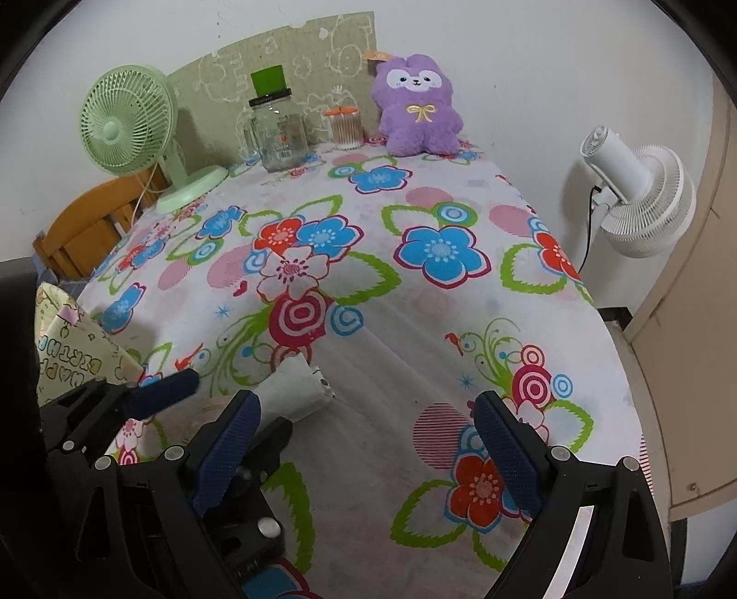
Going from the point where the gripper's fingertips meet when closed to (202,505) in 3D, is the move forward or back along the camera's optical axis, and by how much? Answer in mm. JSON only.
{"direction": "back", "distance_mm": 71}

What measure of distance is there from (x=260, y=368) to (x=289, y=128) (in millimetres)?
395

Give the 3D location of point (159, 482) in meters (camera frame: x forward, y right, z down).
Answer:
(0.054, -0.059, 0.047)

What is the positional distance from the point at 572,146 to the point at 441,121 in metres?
0.397

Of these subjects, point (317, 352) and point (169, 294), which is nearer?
point (317, 352)

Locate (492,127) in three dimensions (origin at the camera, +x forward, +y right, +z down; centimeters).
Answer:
(46.1, 26.9, -40.0)

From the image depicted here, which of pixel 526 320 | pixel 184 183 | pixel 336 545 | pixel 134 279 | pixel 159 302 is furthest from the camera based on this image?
pixel 184 183

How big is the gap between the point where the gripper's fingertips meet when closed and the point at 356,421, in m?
0.033

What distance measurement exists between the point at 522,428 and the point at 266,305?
0.648 feet

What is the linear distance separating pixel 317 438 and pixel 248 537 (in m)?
0.083

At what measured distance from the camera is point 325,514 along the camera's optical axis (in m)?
0.119

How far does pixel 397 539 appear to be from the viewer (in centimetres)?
10.7

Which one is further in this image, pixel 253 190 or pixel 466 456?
pixel 253 190

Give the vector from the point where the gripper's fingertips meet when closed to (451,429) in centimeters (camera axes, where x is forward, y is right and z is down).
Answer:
(1.2, 4.5, 2.5)

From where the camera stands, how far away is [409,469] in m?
0.131

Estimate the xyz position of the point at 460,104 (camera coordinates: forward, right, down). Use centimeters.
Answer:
(43.2, 19.1, -42.7)

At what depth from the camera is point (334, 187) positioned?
0.345m

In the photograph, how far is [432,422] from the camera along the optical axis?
145 mm

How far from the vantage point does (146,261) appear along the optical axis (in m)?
0.318

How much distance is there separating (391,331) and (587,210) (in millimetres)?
774

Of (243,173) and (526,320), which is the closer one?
(526,320)

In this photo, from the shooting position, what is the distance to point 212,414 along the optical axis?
162 mm

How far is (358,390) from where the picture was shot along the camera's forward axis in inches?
6.45

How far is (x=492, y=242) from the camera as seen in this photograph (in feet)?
0.778

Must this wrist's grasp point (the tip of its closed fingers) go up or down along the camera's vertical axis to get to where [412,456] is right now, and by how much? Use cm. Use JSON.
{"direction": "down", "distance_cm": 3.8}

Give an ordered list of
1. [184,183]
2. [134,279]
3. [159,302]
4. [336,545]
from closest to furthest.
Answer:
[336,545] < [159,302] < [134,279] < [184,183]

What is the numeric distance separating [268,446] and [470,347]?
0.131 m
